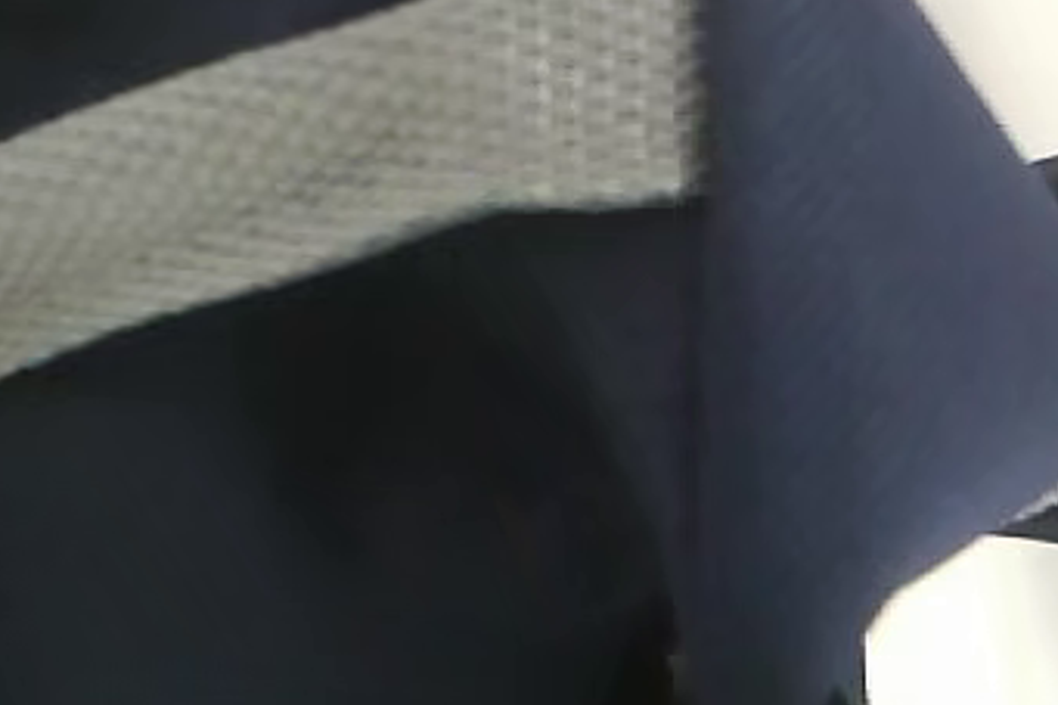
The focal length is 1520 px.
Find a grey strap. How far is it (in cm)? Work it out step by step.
Pixel: (538, 82)
Opposite edges: (177, 78), (241, 292)
Size in pixels = √((241 − 177)² + (292 − 78)²) = 223 px
Real size ≈ 1.5 cm
Distance = focal length × real size ÷ size in pixels = 1520 × 1.5 ÷ 223 = 10.2 cm
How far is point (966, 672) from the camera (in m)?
0.48
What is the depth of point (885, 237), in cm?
9.5
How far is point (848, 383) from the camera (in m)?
0.10
